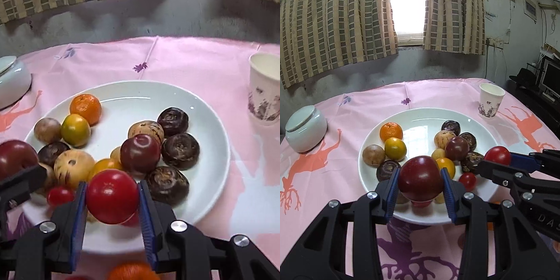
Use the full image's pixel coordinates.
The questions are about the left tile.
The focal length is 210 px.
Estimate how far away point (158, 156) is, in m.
0.196
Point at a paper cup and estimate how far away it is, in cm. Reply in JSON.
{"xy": [271, 89], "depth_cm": 19.3}
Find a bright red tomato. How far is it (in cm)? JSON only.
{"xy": [112, 196], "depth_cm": 10.3}
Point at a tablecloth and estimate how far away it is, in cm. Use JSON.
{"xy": [270, 201], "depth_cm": 16.5}
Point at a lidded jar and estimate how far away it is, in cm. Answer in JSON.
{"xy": [3, 82], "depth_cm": 37.8}
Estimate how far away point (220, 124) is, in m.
0.219
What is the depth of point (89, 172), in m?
0.214
